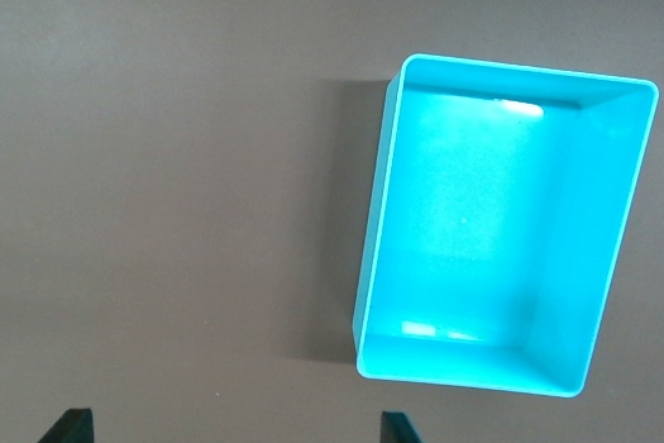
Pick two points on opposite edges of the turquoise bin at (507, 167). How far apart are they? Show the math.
Actual size ≈ 31.1 cm
Edge pixels: (479, 386), (526, 68)
Size in pixels = sqrt((526 - 479)^2 + (386 - 68)^2) = 321 px
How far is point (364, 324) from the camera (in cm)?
47.0
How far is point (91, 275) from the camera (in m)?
0.590
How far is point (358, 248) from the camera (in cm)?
58.1
